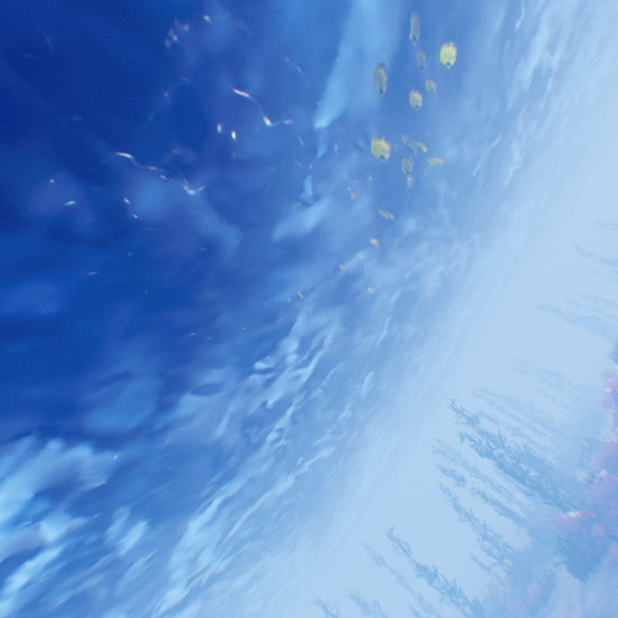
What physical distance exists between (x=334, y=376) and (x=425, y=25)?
13934 millimetres

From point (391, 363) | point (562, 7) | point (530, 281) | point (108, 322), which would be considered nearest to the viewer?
point (108, 322)

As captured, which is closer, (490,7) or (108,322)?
(108,322)

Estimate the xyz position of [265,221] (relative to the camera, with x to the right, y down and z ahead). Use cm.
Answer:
(-112, -224, 922)

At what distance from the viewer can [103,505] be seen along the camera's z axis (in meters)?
9.88

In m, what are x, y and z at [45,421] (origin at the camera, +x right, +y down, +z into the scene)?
(-5.45, 2.34, 7.32)

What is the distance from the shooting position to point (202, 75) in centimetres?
635

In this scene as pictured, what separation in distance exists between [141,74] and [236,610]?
33.2 meters

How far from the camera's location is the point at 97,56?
515 cm

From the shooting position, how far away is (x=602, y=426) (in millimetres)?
25730

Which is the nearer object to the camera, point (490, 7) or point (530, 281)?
point (490, 7)

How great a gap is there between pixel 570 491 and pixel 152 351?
2273 cm

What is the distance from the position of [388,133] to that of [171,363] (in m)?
9.45

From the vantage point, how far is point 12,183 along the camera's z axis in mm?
5120

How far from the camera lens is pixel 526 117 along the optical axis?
2049cm

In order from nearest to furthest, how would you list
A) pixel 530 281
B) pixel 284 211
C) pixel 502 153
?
1. pixel 284 211
2. pixel 502 153
3. pixel 530 281

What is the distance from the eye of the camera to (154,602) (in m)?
15.3

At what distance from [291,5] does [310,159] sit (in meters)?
3.13

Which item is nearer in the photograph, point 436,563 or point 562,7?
point 562,7

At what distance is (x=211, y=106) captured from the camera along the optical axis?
6.74 metres

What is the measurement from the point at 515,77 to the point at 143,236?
18393 mm

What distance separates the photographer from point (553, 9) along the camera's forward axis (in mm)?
16023

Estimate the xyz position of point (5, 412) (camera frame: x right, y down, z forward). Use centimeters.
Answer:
(-568, 195, 662)
